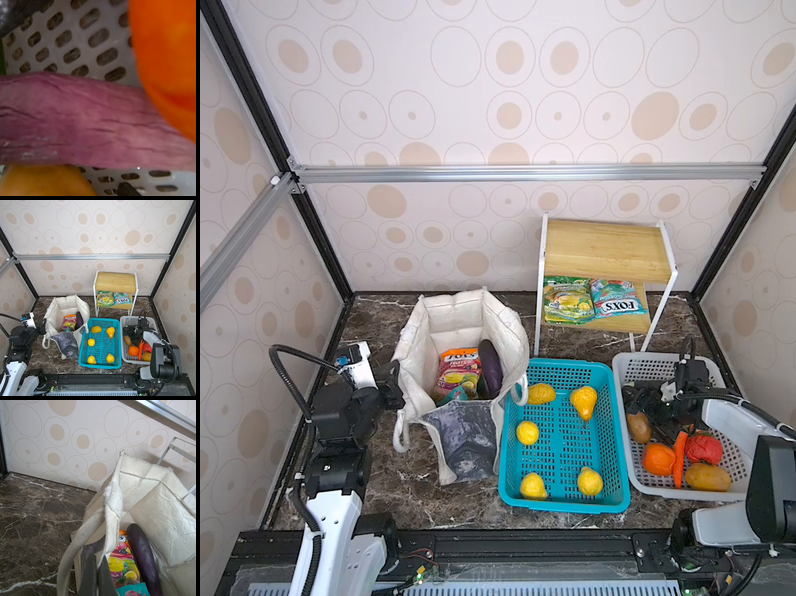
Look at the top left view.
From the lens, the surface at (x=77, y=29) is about 7.9 centimetres away.
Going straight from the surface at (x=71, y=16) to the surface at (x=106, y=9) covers 1.7 centimetres.
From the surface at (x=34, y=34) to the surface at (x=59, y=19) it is 1.8 centimetres.
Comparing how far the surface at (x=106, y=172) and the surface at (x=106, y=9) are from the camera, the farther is the surface at (x=106, y=172).
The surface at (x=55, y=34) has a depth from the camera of 8.2 centimetres.
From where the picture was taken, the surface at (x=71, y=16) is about 7.8 centimetres away.
